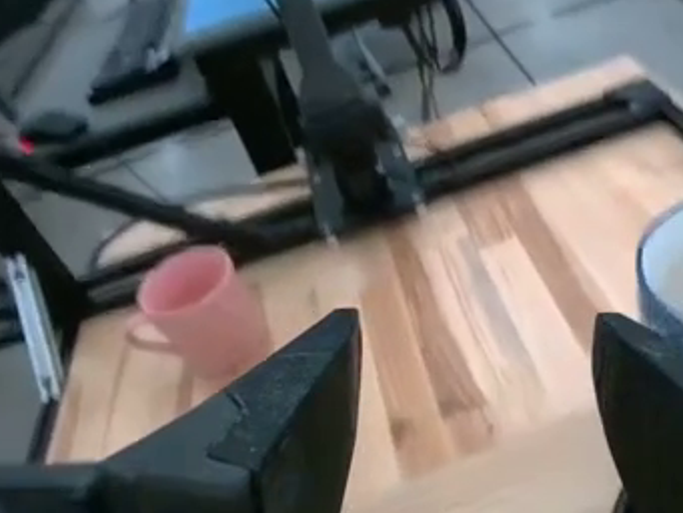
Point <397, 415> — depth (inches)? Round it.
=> roughly 22 inches
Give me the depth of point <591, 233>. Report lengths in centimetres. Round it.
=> roughly 65 centimetres
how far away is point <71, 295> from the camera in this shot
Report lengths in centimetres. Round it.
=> roughly 81 centimetres
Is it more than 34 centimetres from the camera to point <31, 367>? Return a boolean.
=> true
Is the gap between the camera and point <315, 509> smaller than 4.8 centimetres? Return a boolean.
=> false
